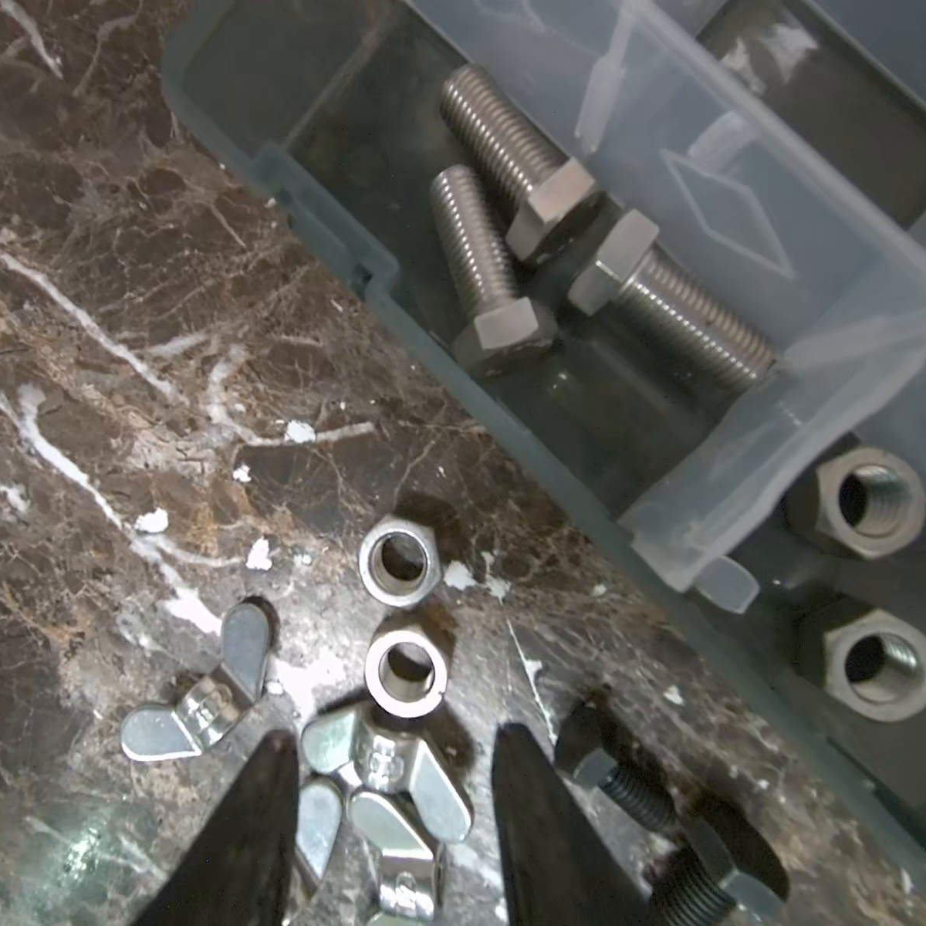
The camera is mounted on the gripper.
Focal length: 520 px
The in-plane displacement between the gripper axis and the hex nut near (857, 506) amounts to 11.7 cm right and 1.9 cm up.
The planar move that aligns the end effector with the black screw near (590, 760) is 5.1 cm right and 3.8 cm down.
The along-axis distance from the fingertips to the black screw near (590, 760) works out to 2.5 cm.
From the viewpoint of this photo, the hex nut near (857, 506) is 13.1 cm away.
